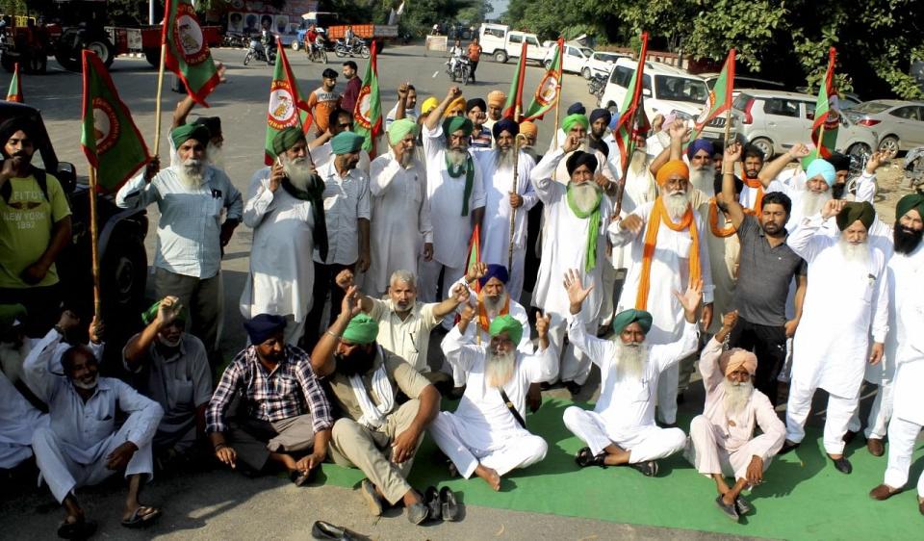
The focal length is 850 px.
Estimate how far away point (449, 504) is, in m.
4.492
